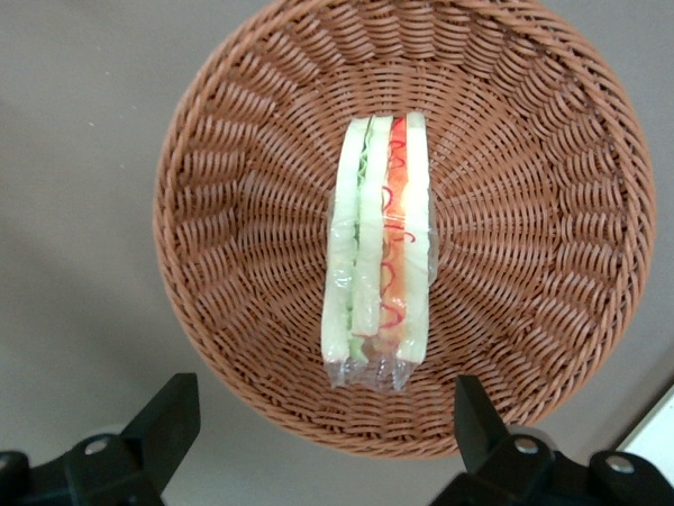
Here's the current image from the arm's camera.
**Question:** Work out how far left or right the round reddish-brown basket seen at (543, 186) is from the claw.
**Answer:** 13.0 centimetres to the right

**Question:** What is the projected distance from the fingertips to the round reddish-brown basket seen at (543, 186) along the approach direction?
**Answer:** 13.1 centimetres

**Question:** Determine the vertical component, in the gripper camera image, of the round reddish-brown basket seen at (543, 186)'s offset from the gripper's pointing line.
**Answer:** 6.8 centimetres up

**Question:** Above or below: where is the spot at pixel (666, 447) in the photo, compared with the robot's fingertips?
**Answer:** below

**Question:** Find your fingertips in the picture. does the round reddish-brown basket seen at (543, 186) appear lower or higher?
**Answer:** higher

